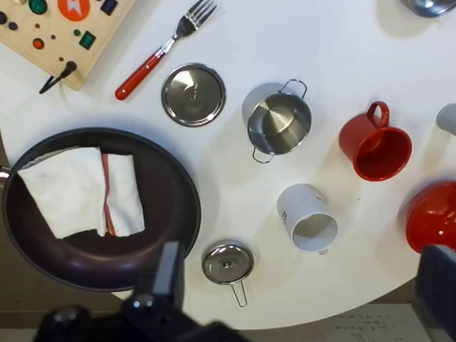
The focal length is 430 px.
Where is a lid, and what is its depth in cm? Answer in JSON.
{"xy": [193, 91], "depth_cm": 65.1}
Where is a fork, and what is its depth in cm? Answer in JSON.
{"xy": [193, 18], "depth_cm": 59.7}
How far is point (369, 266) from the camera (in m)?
0.88
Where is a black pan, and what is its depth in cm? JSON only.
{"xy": [94, 262], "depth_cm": 78.5}
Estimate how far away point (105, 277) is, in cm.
77.9
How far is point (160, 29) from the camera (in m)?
0.61
